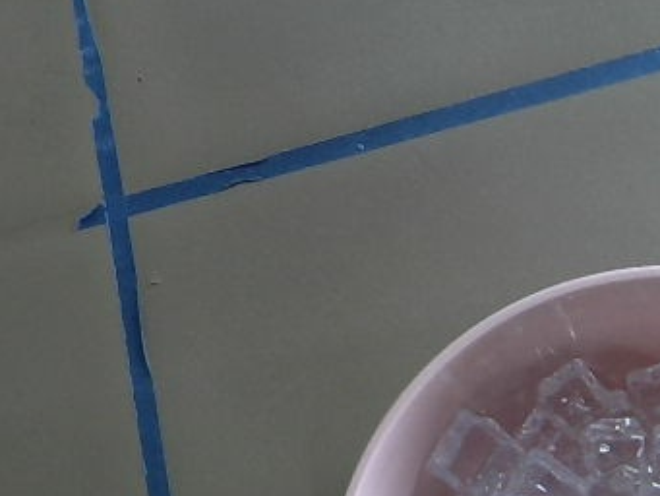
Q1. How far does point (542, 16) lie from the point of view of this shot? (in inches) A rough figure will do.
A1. 15

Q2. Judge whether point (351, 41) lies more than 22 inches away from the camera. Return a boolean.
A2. False

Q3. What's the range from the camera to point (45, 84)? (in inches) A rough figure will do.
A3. 17

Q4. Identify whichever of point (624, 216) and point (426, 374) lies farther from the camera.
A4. point (624, 216)

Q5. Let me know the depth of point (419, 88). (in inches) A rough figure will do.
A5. 15

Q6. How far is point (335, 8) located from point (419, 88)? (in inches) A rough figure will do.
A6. 2

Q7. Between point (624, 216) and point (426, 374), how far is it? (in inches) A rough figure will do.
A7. 6

